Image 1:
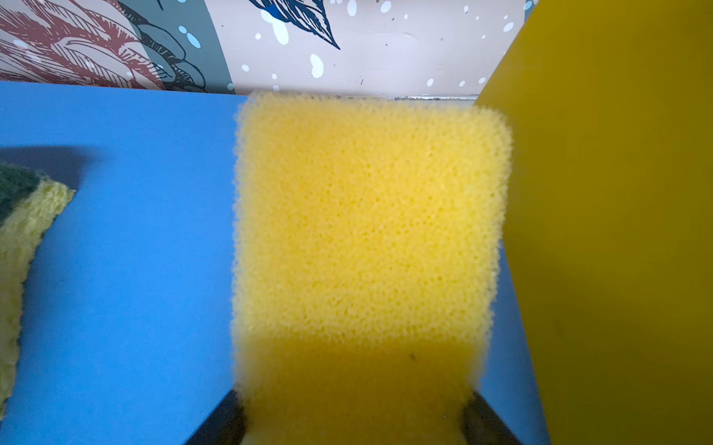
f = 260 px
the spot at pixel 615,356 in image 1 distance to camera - 3.3 in
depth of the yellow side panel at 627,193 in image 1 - 3.2 in
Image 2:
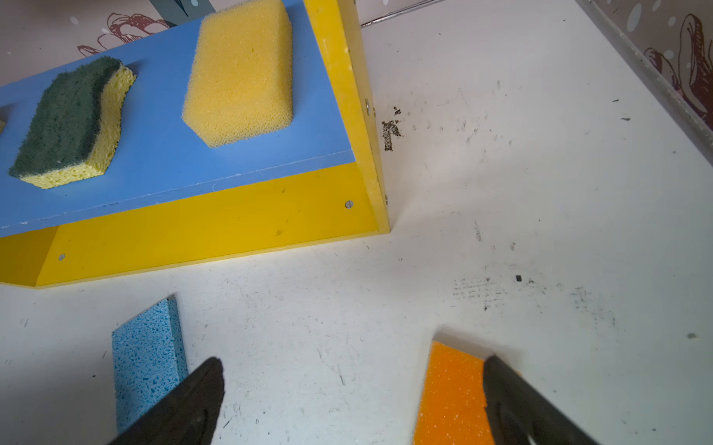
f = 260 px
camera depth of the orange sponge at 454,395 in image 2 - 8.3 in
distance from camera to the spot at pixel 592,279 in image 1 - 3.6 in
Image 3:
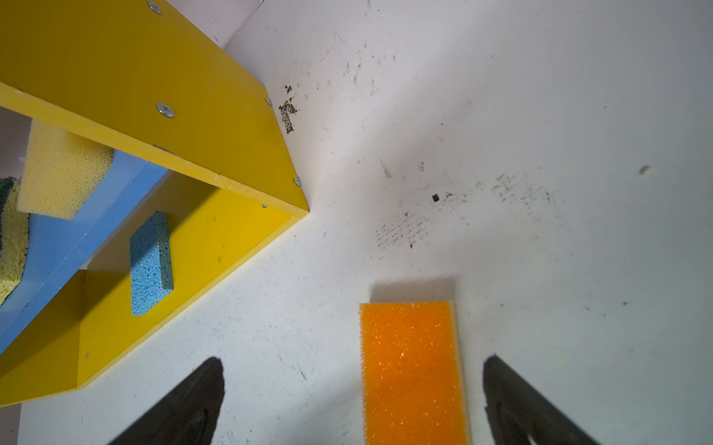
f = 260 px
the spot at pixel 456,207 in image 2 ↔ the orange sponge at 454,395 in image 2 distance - 6.6 in
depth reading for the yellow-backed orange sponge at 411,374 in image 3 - 7.1 in
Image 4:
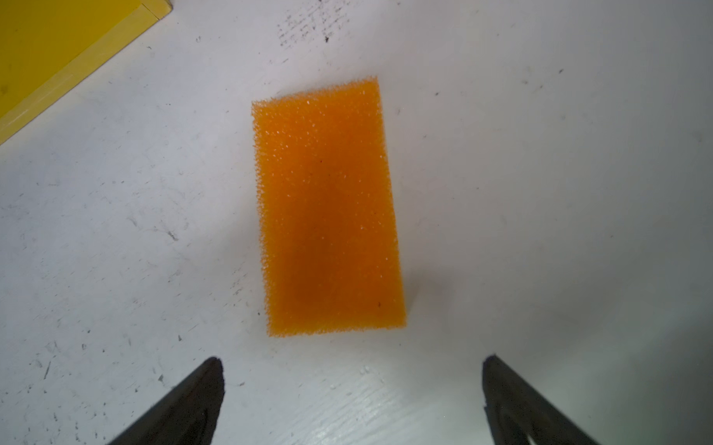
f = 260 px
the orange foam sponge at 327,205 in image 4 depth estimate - 5.1 in
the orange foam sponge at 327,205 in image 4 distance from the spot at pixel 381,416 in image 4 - 4.2 in
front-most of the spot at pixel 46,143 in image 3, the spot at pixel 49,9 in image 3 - the spot at pixel 49,9 in image 3
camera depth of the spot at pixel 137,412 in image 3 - 13.6 in
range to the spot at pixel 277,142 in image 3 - 11.7 in
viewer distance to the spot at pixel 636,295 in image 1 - 3.1 in
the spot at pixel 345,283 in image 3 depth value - 9.4 in
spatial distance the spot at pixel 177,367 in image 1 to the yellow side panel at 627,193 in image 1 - 6.5 in
